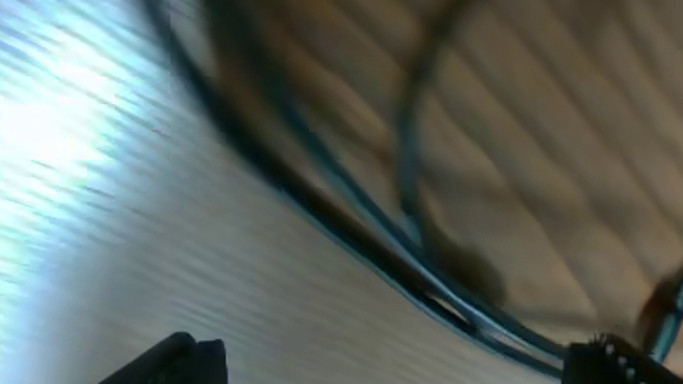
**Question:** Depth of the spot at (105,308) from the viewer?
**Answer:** approx. 0.148m

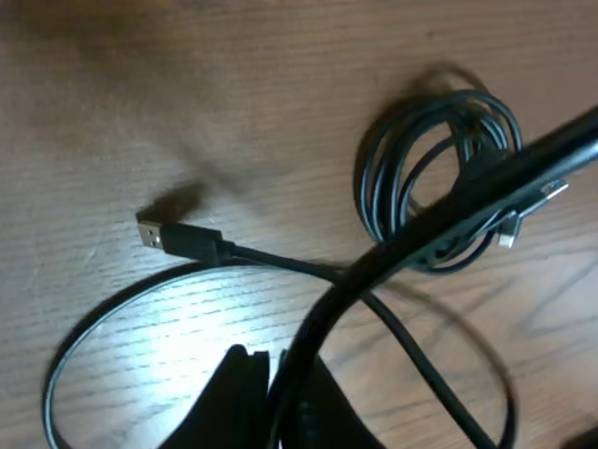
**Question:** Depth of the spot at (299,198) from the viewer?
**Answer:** approx. 0.209m

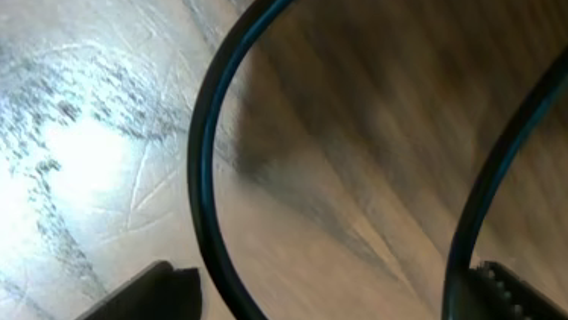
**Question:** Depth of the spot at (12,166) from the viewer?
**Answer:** approx. 0.118m

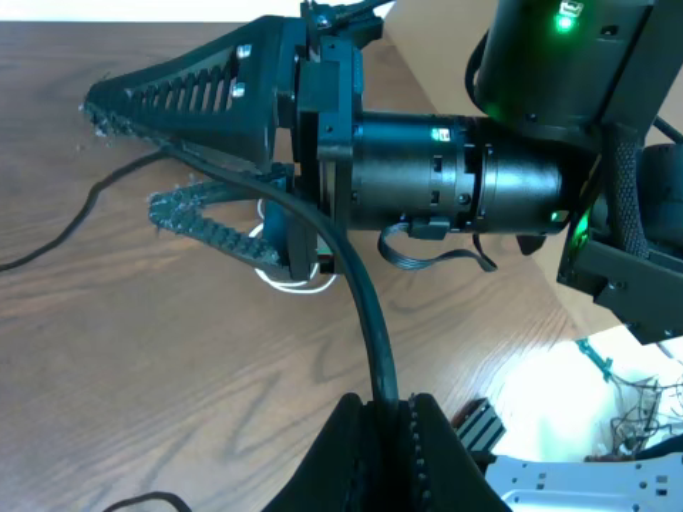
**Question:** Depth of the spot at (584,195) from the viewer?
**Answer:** approx. 0.184m

